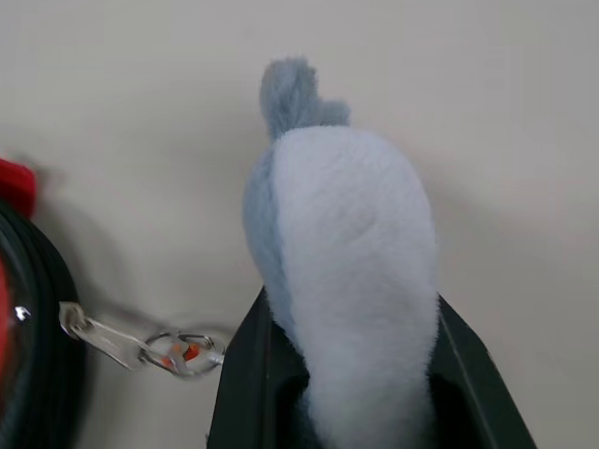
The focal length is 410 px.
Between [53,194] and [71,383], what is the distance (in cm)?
7.3

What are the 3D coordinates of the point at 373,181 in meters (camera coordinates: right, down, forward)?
(0.012, -0.007, 0.068)

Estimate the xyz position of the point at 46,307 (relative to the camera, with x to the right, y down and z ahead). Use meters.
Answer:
(-0.071, 0.023, 0.113)

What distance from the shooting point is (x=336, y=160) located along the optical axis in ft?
0.227

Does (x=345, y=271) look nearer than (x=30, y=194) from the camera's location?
Yes

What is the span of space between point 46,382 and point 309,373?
8.5 cm

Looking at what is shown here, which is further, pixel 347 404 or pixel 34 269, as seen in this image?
pixel 34 269

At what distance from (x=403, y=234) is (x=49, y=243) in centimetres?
11.2

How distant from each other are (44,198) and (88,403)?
0.077 metres

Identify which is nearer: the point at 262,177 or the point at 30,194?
the point at 262,177

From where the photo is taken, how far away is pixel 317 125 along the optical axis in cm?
9.3

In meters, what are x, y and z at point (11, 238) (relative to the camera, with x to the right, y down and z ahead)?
(-0.086, 0.004, 0.120)

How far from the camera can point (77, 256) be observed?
0.137m

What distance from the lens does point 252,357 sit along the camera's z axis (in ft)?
0.201

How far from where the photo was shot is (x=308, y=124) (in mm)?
93

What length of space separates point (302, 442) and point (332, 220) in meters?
0.034

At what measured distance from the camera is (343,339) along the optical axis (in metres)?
0.060

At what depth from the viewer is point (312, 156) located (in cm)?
7.0

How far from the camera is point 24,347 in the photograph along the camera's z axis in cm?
10.7

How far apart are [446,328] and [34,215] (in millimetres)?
146

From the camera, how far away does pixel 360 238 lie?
6.4cm
